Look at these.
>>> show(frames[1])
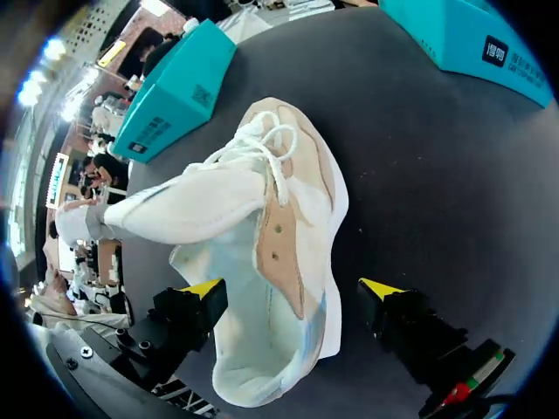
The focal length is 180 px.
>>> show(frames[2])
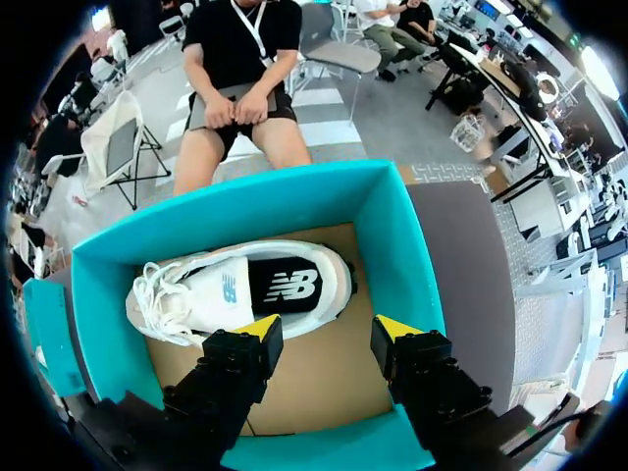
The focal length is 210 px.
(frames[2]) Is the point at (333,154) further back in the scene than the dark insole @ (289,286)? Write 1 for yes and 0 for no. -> 1
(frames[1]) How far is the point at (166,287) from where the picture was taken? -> In camera coordinates, the point at (166,287) has a depth of 29.9 centimetres.
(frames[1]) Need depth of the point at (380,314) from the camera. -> The depth of the point at (380,314) is 7.3 centimetres.
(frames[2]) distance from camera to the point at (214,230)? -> The distance from the camera to the point at (214,230) is 19.2 centimetres.
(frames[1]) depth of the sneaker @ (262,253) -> Relative to the camera, the sneaker @ (262,253) sits at a depth of 7.7 centimetres.
